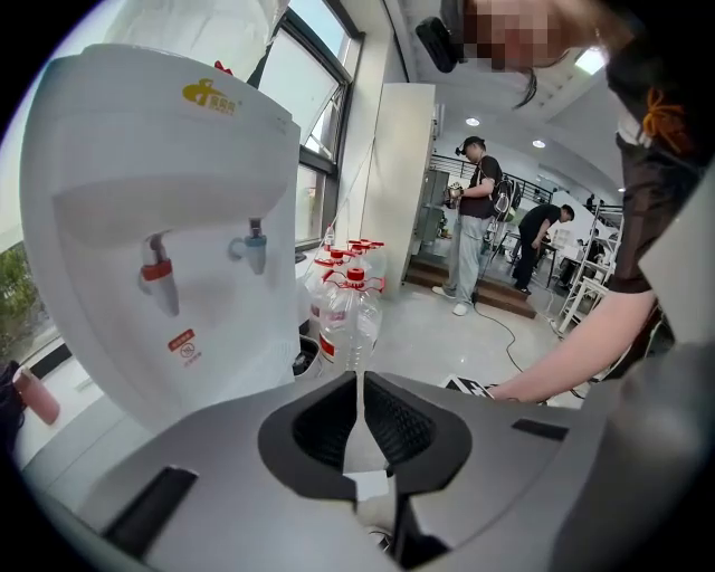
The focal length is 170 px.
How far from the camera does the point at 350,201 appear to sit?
131.1 centimetres

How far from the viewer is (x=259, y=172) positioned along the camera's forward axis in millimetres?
154

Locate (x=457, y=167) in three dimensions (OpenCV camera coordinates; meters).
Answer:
(3.757, -4.732, 5.198)

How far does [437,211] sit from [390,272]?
1111 millimetres

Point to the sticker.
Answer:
[184,346]

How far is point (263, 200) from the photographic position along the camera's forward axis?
180 millimetres

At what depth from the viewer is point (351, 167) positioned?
1.202 metres

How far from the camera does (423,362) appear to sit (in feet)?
3.084

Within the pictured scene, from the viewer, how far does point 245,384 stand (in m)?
0.234

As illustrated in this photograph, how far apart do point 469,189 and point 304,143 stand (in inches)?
56.59

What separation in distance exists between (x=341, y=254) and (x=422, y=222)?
61.23 inches

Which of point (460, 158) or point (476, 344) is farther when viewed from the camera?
point (460, 158)

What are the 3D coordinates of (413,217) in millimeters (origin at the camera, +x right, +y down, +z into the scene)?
(402, -540, 1192)

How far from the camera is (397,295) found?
149.2 cm

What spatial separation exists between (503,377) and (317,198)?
1.948 metres

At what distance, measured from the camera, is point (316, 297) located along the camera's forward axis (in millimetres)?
772

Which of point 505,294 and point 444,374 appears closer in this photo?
point 444,374
